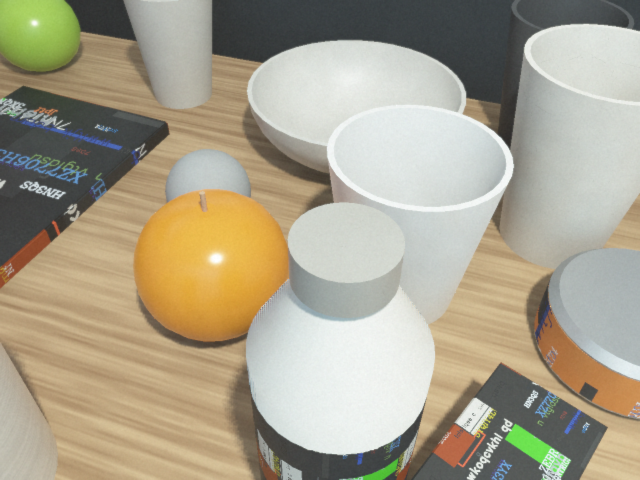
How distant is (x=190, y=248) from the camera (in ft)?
0.842

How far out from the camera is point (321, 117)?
451 millimetres

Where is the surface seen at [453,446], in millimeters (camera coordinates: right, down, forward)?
(50, 77, 219)

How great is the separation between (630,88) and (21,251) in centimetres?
35.1

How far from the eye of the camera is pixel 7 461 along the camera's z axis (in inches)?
8.35

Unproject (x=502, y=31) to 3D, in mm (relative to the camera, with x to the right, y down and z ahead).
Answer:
(223, -255, 719)

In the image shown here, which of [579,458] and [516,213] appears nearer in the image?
[579,458]

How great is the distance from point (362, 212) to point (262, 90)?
0.287 metres

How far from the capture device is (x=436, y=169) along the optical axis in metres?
0.310

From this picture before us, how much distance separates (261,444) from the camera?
0.634 feet

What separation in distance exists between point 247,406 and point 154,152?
222 millimetres

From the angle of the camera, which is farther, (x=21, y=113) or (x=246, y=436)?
(x=21, y=113)

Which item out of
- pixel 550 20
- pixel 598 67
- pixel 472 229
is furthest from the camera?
pixel 550 20

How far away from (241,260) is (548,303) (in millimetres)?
149

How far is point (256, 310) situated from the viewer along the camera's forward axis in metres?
0.271

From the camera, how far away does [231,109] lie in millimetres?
467

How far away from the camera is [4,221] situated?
350mm
